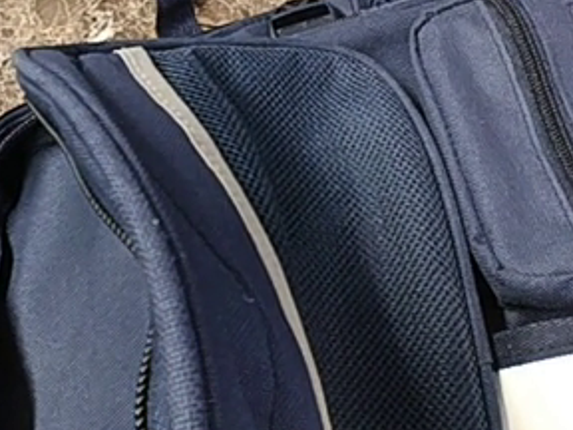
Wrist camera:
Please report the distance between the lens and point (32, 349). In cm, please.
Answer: 20.7 cm
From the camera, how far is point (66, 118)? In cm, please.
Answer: 12.6 cm
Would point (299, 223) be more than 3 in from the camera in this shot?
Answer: Yes
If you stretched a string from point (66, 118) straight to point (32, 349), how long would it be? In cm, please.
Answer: 11.0 cm
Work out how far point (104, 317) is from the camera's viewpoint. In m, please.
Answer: 0.203 m
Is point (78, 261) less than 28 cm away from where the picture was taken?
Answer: Yes
